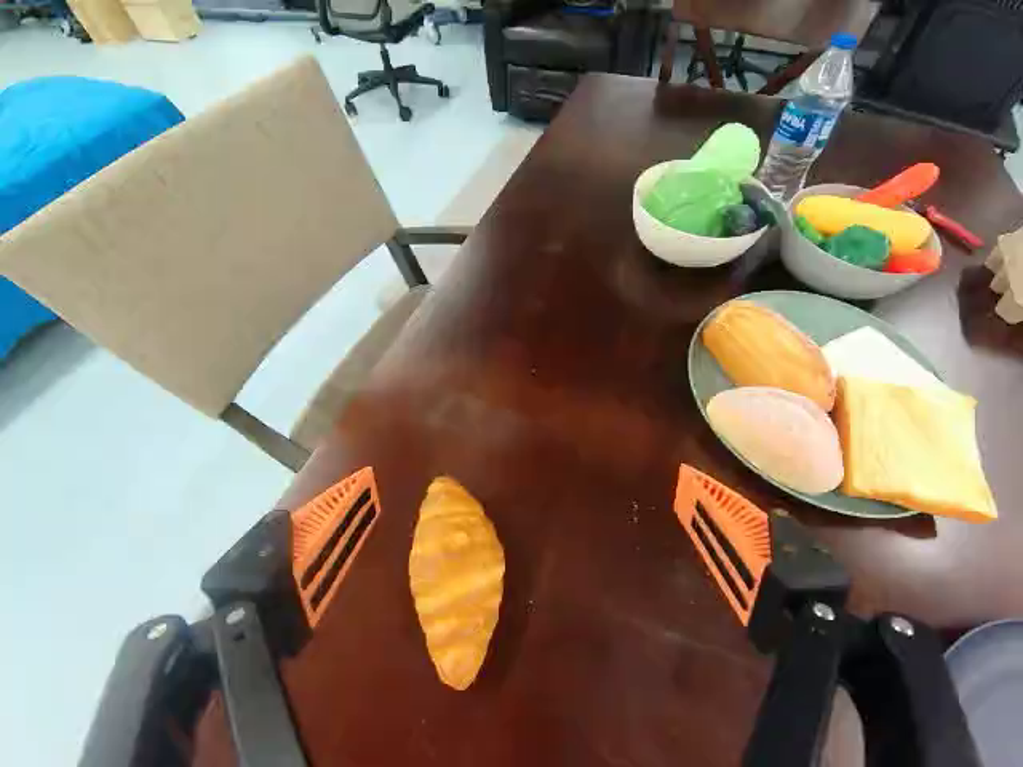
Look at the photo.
The golden-brown croissant at (456, 585): how wide?

2.6 in.

Tell me the distance between the camera and the green plate at (705, 381).

15.3 in.

